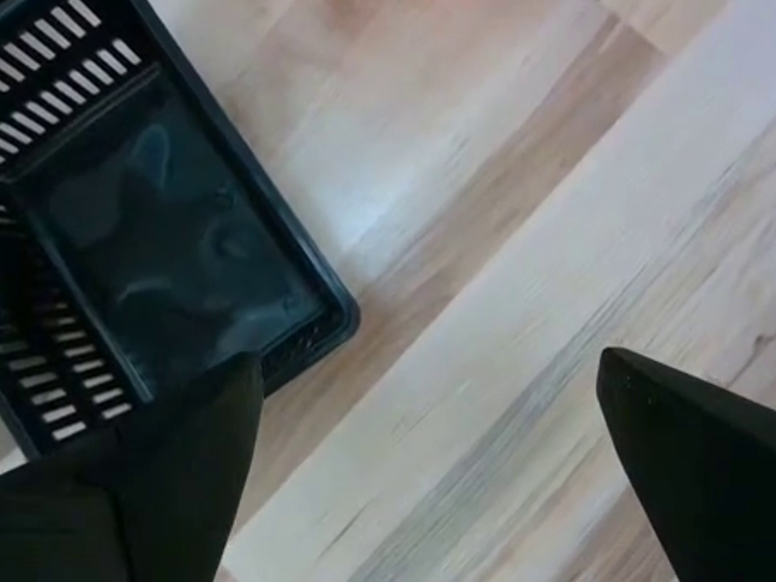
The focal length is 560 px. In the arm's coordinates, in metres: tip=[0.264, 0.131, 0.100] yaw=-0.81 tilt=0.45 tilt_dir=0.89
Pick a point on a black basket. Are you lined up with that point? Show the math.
Black basket: at (105, 242)
Where the gripper would land: (422, 355)
Gap right in the image ≈ -0.131 m
Gap up in the image ≈ 0.047 m
Image right, in the arm's axes = (cos(yaw), sin(yaw)) = (cos(-0.81), sin(-0.81)) = (0.689, -0.724)
Image up, in the arm's axes = (-sin(yaw), cos(yaw)) = (0.724, 0.689)
Move = gap right × image right + gap up × image up = -0.131 × (0.689, -0.724) + 0.047 × (0.724, 0.689) = (-0.056, 0.127) m
Target = tip + move = (0.264, 0.131) + (-0.056, 0.127) = (0.208, 0.258) m
Distance to move = √((-0.056)² + 0.127²) = 0.139 m
Lined up (within 0.02 m)? 0.139 ≥ 0.02, so no
